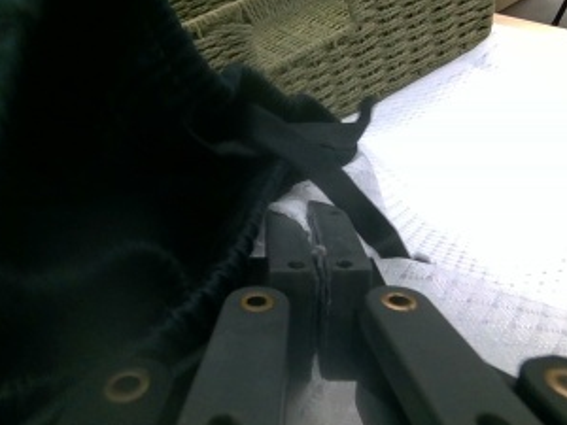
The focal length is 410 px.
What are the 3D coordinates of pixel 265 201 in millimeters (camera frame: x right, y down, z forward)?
(-5, -3, 116)

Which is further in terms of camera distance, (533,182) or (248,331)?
(533,182)

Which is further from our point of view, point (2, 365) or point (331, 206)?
point (331, 206)

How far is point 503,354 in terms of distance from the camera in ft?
0.614

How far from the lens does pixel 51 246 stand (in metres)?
0.088

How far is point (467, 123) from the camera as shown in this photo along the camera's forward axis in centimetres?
30.7

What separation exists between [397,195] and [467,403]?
0.230 metres

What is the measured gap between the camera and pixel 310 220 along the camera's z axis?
0.112 meters

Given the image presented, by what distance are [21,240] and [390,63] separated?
1.041ft

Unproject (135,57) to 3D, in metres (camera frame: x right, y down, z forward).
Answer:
(-0.034, -0.035, 0.091)

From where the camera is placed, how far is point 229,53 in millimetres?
273

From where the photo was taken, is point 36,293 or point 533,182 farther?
point 533,182

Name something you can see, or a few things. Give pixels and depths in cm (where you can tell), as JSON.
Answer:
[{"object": "garment", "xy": [8, 174]}, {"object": "black drawstring", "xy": [310, 146], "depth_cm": 13.5}]

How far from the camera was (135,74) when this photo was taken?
0.093 m

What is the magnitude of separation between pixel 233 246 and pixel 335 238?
24mm

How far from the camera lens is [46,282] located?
8.5cm

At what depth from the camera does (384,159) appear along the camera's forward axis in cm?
29.9

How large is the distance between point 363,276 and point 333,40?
0.263m
